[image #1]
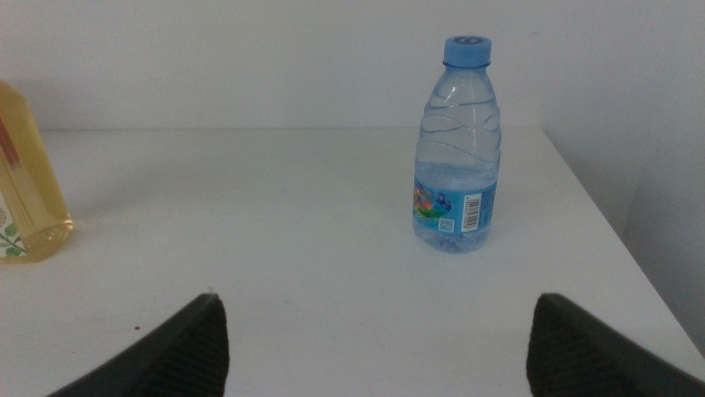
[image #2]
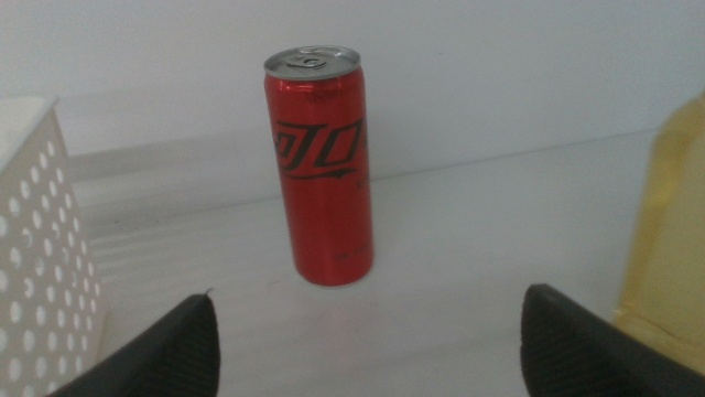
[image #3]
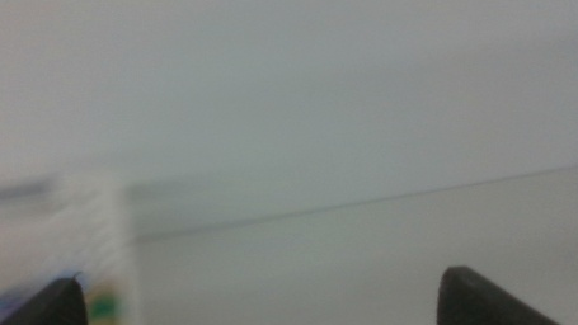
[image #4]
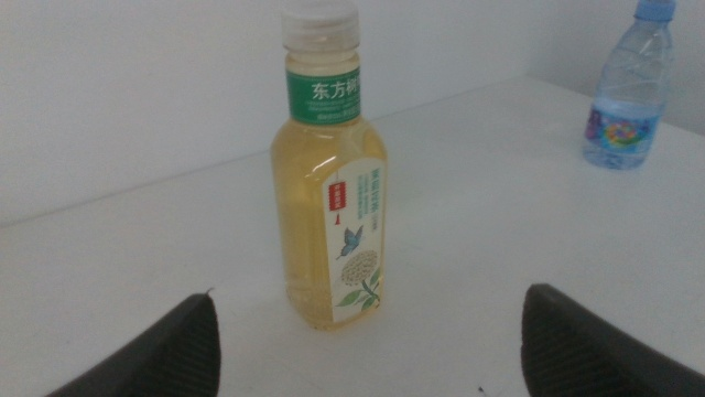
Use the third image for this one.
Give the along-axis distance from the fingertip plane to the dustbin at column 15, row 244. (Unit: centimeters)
35.1cm
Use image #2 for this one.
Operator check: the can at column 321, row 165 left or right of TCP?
left
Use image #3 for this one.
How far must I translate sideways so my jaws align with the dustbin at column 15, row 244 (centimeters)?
left by 20.5cm
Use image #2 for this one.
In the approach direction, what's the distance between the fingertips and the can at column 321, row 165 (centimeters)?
16.0cm
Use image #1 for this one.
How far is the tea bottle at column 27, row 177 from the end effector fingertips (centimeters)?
38.1cm
